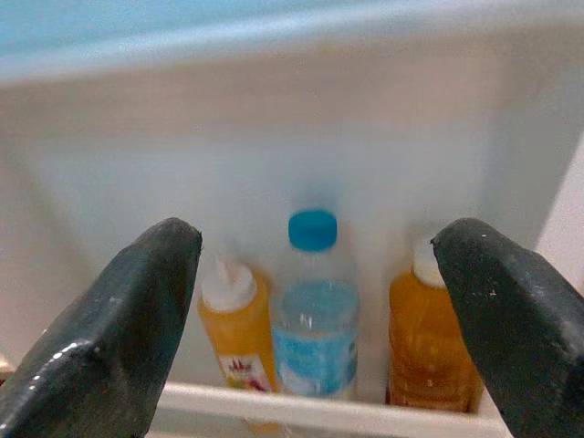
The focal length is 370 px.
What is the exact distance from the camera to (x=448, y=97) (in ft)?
0.66

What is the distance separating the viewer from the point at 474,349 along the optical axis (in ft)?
0.27

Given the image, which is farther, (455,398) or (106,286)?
(455,398)

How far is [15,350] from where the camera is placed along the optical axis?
0.27 metres

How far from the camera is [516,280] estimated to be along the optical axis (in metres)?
0.07

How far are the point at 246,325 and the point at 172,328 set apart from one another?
0.640 feet

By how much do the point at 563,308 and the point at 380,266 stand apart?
21.7cm

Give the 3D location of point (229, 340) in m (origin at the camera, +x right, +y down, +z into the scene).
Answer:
(-0.046, 0.091, 0.268)

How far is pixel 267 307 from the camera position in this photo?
0.27 m

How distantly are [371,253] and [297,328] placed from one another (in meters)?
0.08

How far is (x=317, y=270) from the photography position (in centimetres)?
24.4

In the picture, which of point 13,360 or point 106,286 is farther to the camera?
point 13,360

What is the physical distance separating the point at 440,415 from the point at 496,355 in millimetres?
172

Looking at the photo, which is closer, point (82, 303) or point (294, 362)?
point (82, 303)

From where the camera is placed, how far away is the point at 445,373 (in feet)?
0.76

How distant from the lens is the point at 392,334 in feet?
0.82

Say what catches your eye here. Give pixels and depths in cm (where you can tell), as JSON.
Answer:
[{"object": "orange juice bottle", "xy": [240, 319], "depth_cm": 26.4}, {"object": "blue-capped water bottle", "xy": [314, 314]}]

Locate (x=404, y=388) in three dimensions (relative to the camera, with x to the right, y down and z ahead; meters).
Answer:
(0.079, 0.122, 0.258)
